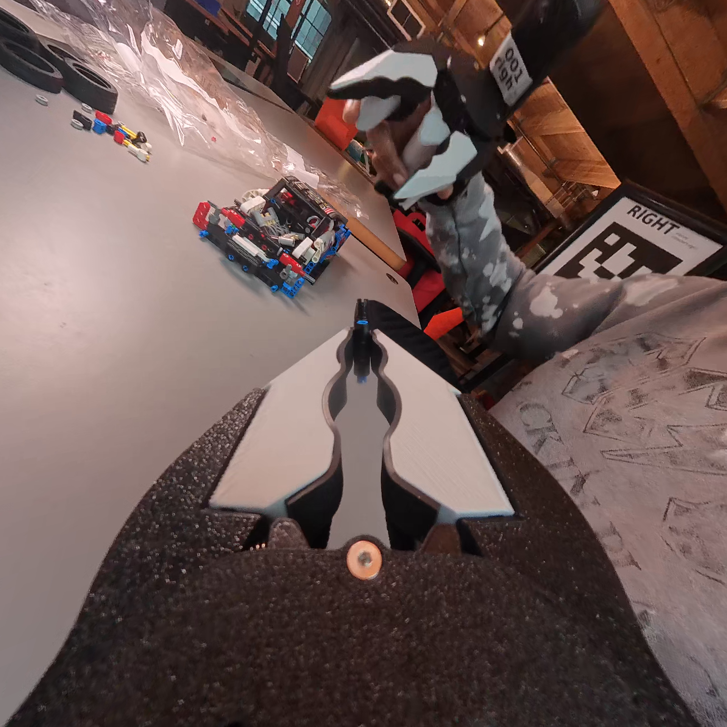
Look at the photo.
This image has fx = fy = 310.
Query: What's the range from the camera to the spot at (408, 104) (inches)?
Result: About 10.3 in.
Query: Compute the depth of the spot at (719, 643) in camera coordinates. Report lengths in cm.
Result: Roughly 14.5 cm from the viewpoint.
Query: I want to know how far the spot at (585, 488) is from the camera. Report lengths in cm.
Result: 22.2 cm.
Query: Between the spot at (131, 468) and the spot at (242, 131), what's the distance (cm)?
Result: I'd say 53.8 cm.
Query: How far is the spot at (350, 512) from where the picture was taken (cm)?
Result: Depth: 19.7 cm.
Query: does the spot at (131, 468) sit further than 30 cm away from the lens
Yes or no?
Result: No
